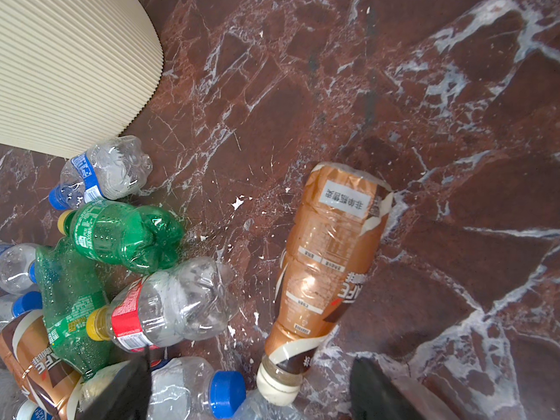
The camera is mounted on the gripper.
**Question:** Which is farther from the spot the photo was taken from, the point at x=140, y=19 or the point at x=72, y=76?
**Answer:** point at x=140, y=19

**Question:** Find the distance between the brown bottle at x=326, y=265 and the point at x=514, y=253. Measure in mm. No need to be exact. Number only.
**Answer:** 120

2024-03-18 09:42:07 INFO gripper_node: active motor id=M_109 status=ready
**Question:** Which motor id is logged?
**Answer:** The logged motor id is M_109.

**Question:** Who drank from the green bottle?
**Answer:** The photo can't show who drank from it.

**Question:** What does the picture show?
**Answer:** Used plastic bottles, some clear, some green and some brown, lie on a dark reddish marbled surface near a cream ribbed object.

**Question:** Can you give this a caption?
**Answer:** Empty plastic bottles scattered on a marbled surface.

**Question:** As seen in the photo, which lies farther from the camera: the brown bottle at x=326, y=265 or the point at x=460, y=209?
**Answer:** point at x=460, y=209

